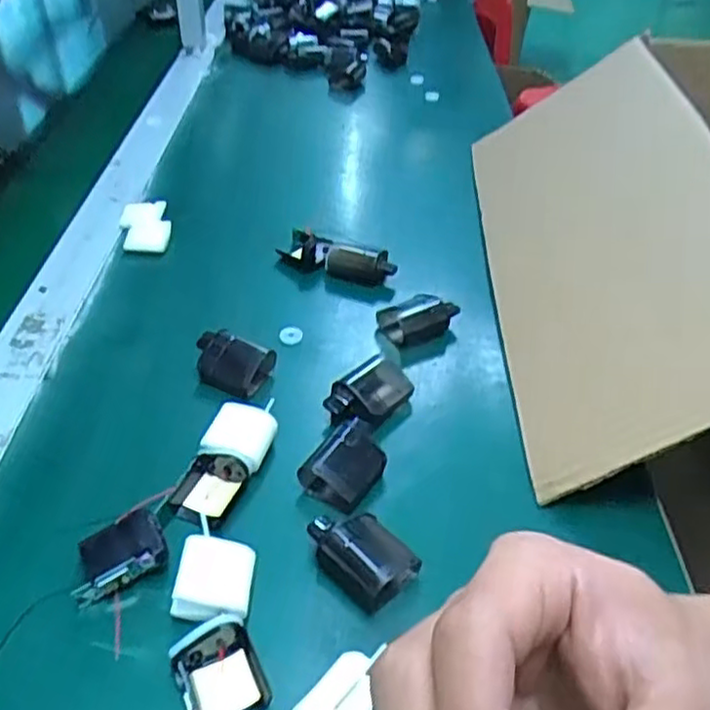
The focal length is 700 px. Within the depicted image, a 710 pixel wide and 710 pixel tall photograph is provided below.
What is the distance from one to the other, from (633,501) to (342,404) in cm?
18.0

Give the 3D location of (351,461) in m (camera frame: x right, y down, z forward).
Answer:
(-0.002, 0.062, 0.406)

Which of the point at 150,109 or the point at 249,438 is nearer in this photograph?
the point at 249,438

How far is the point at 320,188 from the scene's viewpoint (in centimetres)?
111.1

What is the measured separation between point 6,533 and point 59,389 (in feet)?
0.365

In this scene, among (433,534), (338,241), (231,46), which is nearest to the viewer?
(433,534)

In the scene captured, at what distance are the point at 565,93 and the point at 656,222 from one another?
0.562 ft

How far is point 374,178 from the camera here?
107.8 cm

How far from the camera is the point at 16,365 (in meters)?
0.490

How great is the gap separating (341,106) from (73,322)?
58.6 centimetres

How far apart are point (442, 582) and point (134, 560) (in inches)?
6.35

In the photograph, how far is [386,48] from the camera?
101.4 cm

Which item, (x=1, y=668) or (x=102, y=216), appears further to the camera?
(x=102, y=216)

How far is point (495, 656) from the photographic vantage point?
14.8 cm

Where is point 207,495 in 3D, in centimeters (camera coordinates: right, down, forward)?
(-8.5, 8.1, 40.3)

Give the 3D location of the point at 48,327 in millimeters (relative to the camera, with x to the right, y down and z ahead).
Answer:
(-228, -21, 522)

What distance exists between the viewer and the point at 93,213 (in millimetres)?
660

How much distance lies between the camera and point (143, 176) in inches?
27.92

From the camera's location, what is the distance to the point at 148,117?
0.838 metres

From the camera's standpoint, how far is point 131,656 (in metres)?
0.337

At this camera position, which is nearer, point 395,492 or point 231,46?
point 395,492

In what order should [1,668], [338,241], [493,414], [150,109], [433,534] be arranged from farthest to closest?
[150,109] → [338,241] → [493,414] → [433,534] → [1,668]

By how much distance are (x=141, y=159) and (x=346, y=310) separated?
33.0 cm
